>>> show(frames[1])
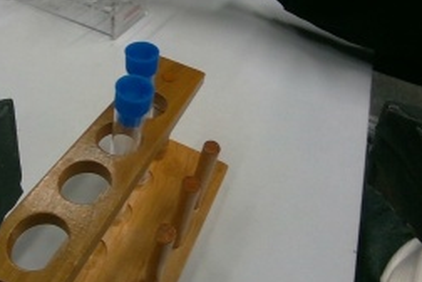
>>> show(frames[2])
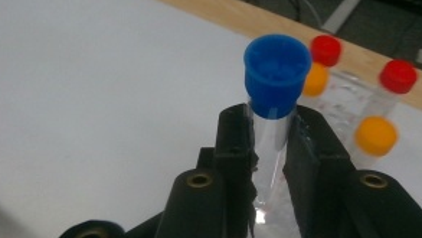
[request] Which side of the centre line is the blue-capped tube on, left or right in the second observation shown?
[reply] right
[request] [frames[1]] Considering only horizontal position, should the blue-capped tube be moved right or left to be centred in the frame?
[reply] right
